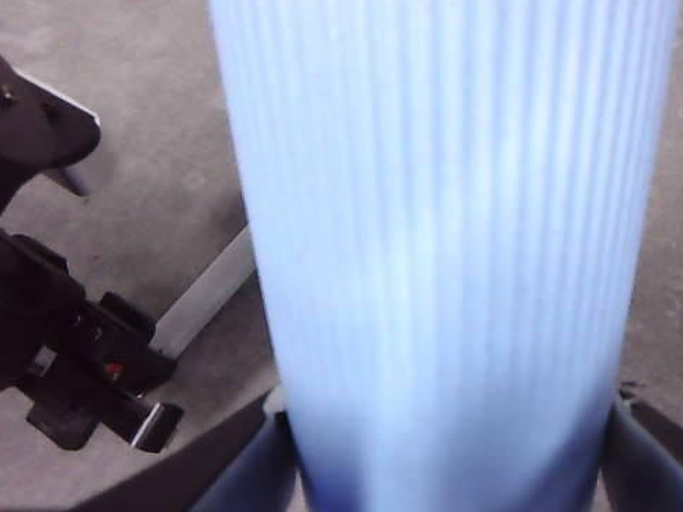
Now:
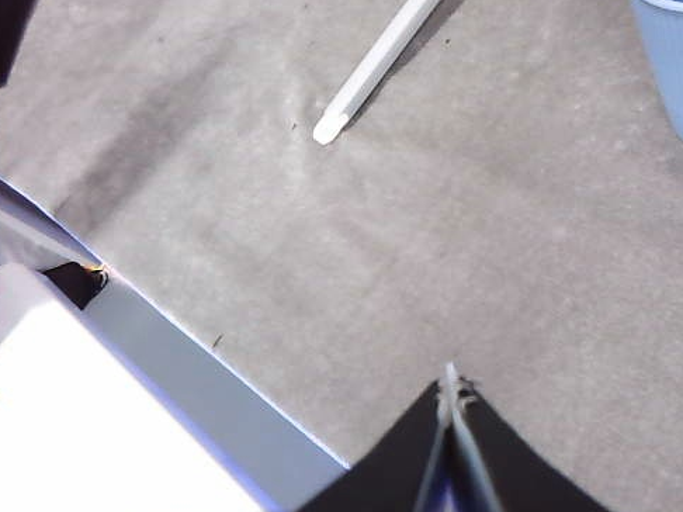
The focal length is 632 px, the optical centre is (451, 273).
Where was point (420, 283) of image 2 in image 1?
out of view
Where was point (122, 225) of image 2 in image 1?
out of view
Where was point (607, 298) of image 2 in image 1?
out of view
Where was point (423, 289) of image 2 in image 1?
out of view
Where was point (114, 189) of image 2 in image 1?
out of view
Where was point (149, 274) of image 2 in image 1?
out of view
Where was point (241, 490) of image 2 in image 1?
out of view
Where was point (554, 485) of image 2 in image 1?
on the gripper
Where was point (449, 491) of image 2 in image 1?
on the gripper
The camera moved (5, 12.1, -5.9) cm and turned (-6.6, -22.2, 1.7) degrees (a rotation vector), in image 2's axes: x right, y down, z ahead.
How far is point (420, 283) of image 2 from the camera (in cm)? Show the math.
Match in image 1: out of view, so can't triangulate
Depth ≈ 34.9 cm
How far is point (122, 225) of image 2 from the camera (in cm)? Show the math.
Match in image 1: out of view, so can't triangulate
Depth ≈ 45.9 cm
